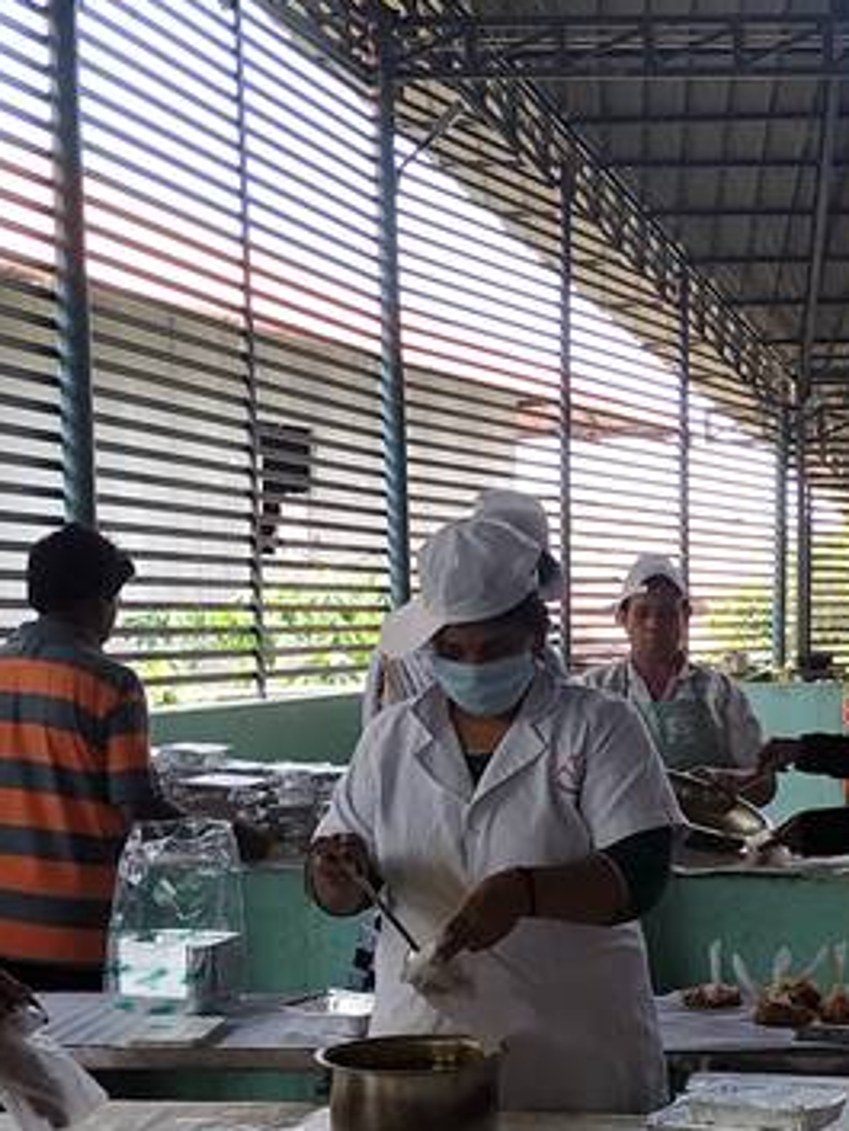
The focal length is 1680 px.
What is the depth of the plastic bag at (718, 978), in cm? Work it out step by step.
Edge pixels: (718, 938), (718, 1011)
Physical size ≈ 12.5 cm
Apparent size = 1011 - 938 = 73 px
Depth = focal length × physical size / apparent size = 1680 × 12.5 / 73 = 287.7 cm
